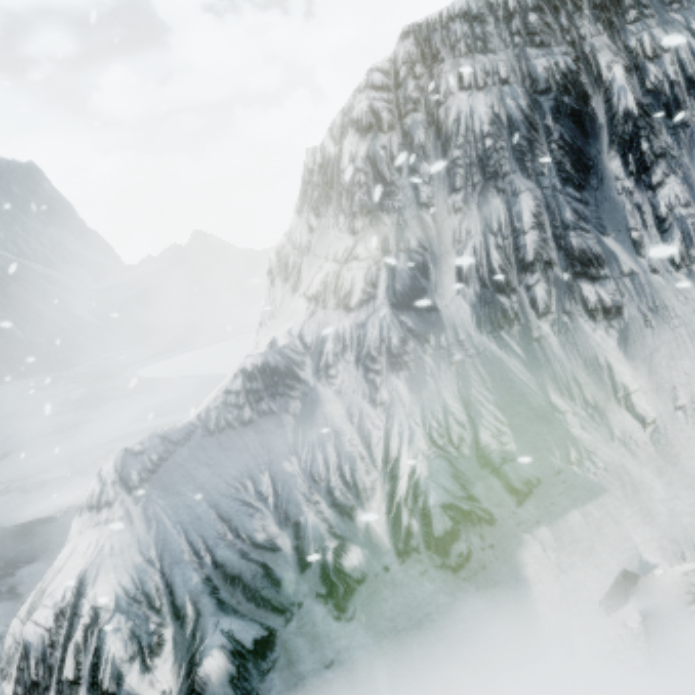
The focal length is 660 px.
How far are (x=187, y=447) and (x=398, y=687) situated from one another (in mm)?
2633

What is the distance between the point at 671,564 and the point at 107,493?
3969 mm

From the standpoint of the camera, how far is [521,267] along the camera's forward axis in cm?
605

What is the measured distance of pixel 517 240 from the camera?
6.21 m

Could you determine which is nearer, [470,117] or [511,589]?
[511,589]

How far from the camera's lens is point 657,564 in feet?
13.1

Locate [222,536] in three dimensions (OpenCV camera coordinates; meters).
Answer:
(-0.85, 1.29, 4.64)

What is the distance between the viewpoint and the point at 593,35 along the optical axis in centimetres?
704

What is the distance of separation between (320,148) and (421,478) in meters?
4.72

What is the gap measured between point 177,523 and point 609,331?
386 centimetres

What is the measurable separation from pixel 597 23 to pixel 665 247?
295 centimetres

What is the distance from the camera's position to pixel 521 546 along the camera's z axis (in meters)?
4.41

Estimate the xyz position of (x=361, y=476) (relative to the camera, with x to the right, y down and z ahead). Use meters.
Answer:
(0.12, 0.97, 5.02)

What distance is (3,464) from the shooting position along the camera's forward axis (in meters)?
11.2

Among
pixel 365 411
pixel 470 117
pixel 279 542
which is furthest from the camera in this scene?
pixel 470 117

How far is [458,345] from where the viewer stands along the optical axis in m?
5.84

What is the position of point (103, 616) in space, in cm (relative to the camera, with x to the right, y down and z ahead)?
(-148, 163, 415)

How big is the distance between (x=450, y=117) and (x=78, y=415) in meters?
10.0

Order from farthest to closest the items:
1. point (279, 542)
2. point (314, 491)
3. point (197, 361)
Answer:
point (197, 361), point (314, 491), point (279, 542)

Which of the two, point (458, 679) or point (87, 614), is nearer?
point (458, 679)

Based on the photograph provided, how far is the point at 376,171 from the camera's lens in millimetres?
7043

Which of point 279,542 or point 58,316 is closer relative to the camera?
point 279,542

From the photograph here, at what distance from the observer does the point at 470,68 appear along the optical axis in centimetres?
716
